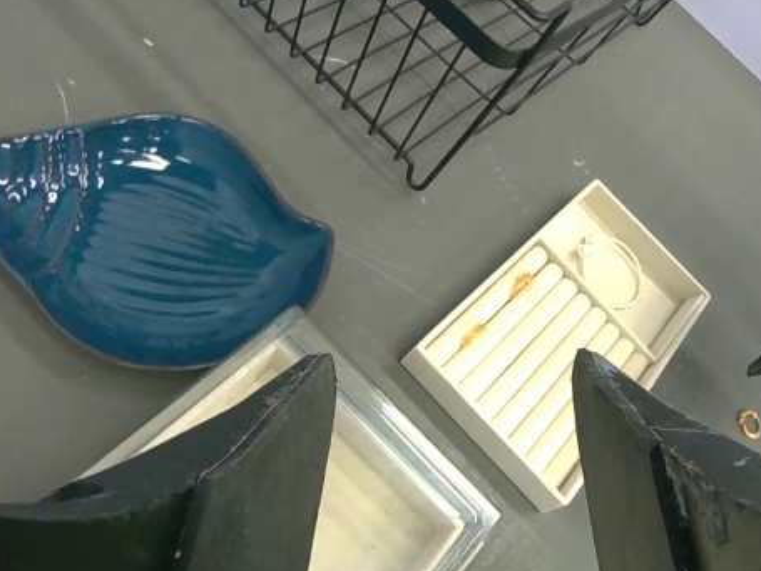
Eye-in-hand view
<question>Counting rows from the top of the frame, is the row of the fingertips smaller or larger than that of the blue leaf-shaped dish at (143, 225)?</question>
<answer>larger</answer>
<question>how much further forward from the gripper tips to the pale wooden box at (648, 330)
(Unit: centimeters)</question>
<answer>22.1 centimeters</answer>
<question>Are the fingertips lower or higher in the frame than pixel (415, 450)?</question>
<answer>higher</answer>
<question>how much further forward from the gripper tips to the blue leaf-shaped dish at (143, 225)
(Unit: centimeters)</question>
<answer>18.9 centimeters</answer>
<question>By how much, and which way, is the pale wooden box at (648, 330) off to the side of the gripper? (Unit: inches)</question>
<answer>right 6.0 inches</answer>
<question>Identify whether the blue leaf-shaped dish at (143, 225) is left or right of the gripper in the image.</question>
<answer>left</answer>
